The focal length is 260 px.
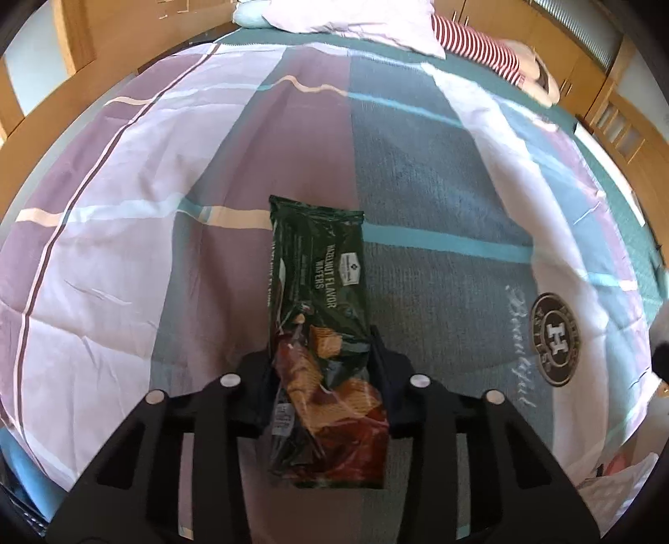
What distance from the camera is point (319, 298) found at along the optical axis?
0.354 feet

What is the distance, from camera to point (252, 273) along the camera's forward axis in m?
0.139

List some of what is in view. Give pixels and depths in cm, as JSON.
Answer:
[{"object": "wafer packet", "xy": [322, 334], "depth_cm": 9.8}]

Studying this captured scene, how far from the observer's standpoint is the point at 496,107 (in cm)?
32.1

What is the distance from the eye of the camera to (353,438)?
2.58 inches

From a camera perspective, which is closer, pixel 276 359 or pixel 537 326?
pixel 276 359

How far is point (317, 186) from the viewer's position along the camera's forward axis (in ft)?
0.569

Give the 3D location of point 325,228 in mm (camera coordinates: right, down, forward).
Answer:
(1, -20, 126)

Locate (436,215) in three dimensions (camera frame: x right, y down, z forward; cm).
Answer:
(8.3, -4.0, 17.5)

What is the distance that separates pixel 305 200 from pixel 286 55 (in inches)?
13.76

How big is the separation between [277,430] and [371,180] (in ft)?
0.558

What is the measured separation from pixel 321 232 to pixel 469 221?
128mm

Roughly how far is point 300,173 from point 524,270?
195mm

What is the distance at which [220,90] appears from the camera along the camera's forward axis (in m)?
0.240

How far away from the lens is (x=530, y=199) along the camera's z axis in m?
0.209

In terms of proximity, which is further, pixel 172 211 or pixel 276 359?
pixel 172 211

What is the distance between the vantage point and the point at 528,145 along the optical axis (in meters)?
0.277

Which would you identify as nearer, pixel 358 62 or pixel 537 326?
pixel 537 326
